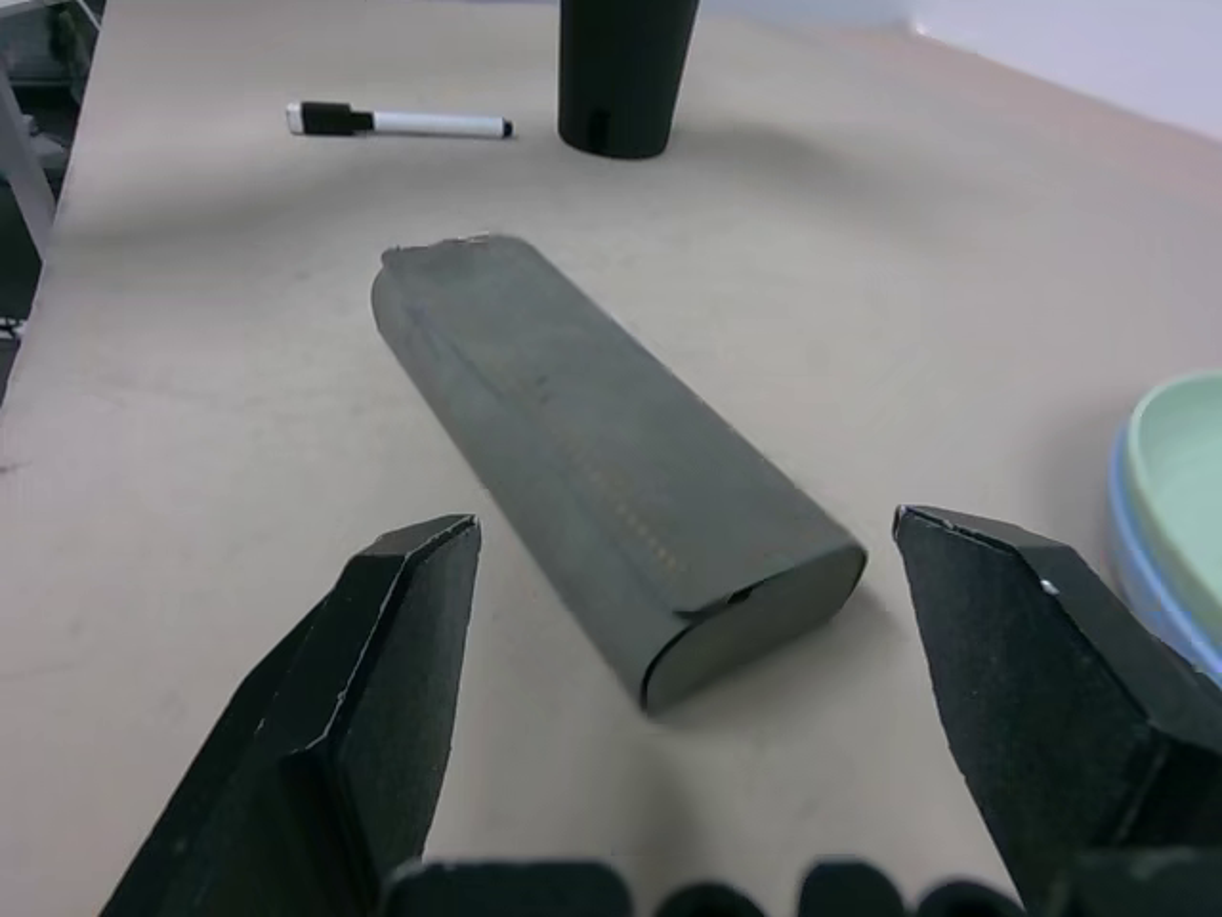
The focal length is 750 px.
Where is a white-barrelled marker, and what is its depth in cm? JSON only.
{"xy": [312, 119], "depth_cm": 33.6}
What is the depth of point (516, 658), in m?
0.151
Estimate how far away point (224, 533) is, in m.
0.165
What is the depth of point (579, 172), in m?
0.352
